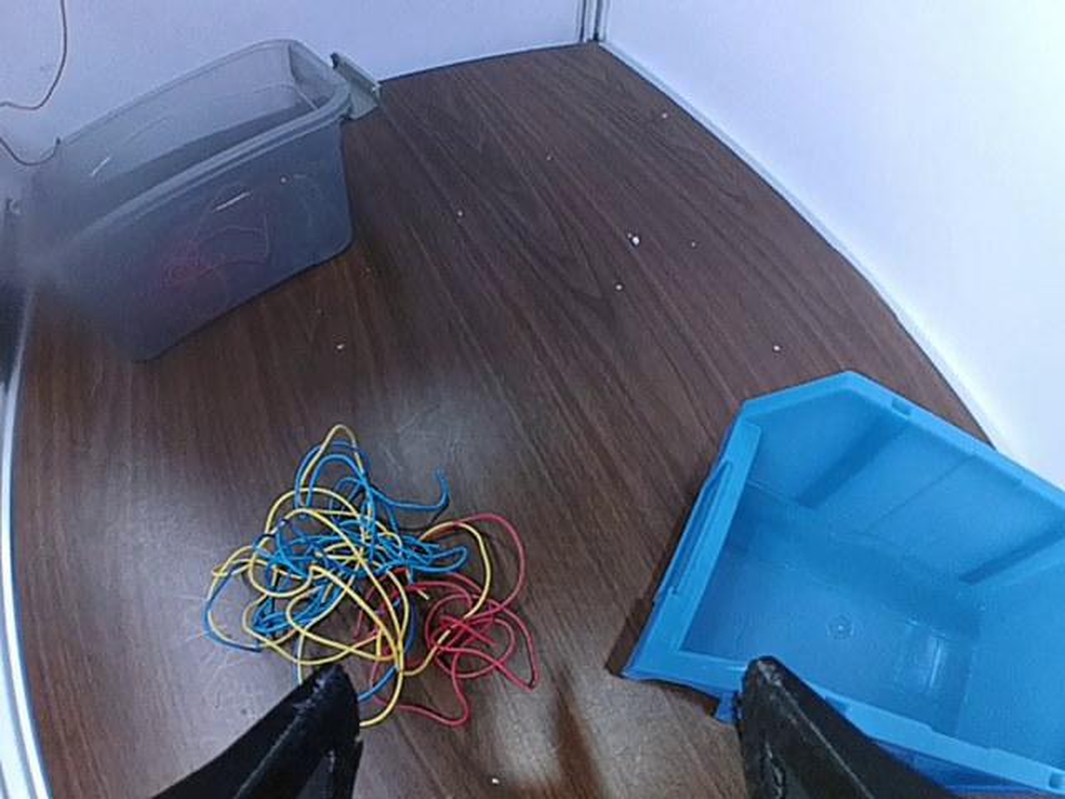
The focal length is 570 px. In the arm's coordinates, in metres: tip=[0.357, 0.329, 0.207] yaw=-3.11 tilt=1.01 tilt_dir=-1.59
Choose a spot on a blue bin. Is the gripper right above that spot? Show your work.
Blue bin: at (867, 548)
Going straight down, the gripper lands at: (525, 719)
Offset right in the picture: about 0.211 m
Offset up in the picture: about 0.081 m
Picture right, in the arm's axes = (cos(yaw), sin(yaw)) = (cos(-3.11), sin(-3.11)) = (-1.000, -0.032)
Picture up, in the arm's axes = (-sin(yaw), cos(yaw)) = (0.032, -1.000)
Move = offset right * picture right + offset up * picture up = 0.211 * (-1.000, -0.032) + 0.081 * (0.032, -1.000) = (-0.208, -0.088) m
Goal = tip + move = (0.357, 0.329) + (-0.208, -0.088) = (0.149, 0.241) m
Distance to move = sqrt((-0.208)^2 + (-0.088)^2) = 0.226 m
Lined up (within 0.02 m)? 0.226 >= 0.02, so no
